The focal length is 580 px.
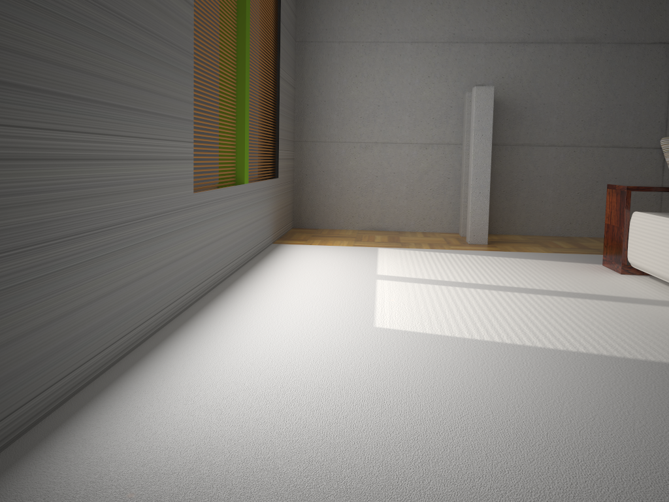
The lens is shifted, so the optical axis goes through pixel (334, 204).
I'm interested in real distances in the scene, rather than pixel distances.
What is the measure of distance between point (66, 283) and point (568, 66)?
6399 mm

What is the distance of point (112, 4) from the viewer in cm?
233

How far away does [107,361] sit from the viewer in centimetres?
237

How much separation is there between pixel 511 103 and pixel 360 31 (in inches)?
80.1

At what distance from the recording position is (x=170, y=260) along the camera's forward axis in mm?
3057

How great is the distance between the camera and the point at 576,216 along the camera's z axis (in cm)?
700

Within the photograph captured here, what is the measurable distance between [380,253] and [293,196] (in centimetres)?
210

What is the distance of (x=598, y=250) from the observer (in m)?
5.94

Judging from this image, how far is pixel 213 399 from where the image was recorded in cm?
211

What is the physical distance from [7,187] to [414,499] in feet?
4.75

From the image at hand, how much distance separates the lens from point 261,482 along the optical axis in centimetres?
158

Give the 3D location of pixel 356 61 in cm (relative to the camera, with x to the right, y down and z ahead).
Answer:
(27, -175, 707)

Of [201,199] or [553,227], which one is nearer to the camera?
[201,199]

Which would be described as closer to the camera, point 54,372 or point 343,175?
point 54,372

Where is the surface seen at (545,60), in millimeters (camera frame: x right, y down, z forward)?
(2522, -1722, 6893)

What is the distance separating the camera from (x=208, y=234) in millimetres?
3719

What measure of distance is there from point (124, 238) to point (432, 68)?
529 cm

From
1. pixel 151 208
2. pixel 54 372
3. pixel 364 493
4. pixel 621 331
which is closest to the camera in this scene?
pixel 364 493

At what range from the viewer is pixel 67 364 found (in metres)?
2.06

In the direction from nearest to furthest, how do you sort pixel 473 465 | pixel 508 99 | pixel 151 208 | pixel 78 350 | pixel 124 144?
pixel 473 465 < pixel 78 350 < pixel 124 144 < pixel 151 208 < pixel 508 99

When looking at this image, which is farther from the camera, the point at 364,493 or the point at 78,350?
the point at 78,350

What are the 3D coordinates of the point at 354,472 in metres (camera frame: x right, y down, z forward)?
(0.06, 0.76, 1.64)

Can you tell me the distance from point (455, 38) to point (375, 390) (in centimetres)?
561
